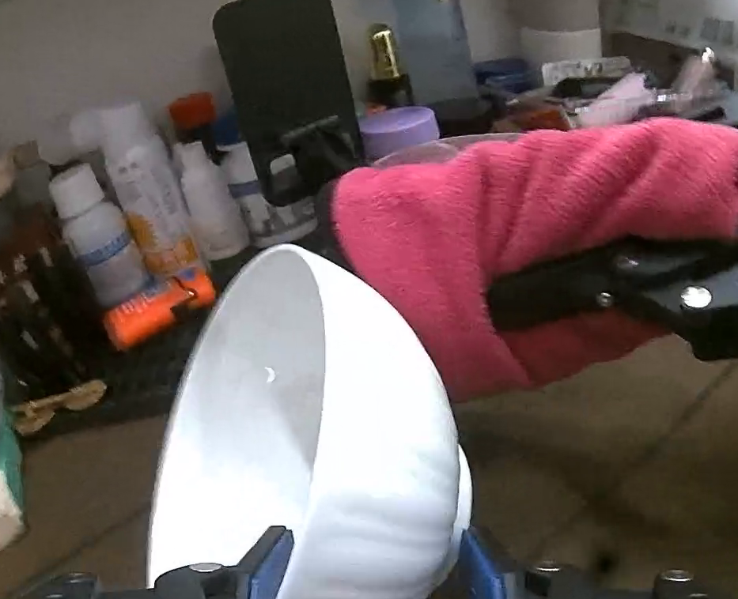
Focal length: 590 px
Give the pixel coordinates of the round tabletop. I don't see any round tabletop in this image.
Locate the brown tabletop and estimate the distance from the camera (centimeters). <644, 500>, 18.5cm
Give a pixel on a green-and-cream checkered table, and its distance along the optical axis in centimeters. I'd need a view that shows the green-and-cream checkered table, and this one doesn't.
